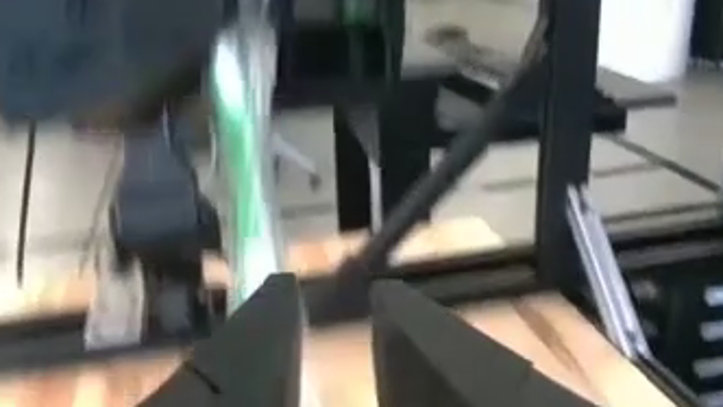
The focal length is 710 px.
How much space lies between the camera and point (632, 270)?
71.0 cm

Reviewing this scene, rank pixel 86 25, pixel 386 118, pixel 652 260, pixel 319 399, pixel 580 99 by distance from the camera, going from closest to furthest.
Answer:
pixel 86 25
pixel 319 399
pixel 580 99
pixel 652 260
pixel 386 118

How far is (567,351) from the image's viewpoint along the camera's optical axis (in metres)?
0.612

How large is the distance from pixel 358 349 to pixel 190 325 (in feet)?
0.487

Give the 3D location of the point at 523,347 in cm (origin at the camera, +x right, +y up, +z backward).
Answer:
(13.3, -12.0, -61.6)

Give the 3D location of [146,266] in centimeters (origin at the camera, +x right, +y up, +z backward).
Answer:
(-19.0, -5.6, -60.6)

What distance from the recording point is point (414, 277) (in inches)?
27.48

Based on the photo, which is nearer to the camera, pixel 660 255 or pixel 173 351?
pixel 173 351

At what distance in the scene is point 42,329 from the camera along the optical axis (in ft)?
2.040

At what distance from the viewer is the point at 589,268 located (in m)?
0.647

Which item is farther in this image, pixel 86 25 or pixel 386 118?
pixel 386 118

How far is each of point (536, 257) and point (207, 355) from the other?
641 millimetres

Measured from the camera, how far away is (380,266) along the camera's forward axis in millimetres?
650

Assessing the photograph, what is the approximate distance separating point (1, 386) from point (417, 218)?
0.388m

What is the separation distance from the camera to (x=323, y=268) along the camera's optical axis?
0.711 m

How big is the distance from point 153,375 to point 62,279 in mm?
199

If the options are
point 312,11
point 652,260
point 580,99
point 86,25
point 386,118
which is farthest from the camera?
point 386,118

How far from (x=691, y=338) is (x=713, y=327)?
0.024m

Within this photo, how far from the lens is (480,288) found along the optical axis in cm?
68.2

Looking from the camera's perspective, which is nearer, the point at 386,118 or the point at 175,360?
the point at 175,360

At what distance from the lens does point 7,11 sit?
0.487 feet

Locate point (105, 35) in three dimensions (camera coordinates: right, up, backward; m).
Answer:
(-0.053, 0.035, -0.141)
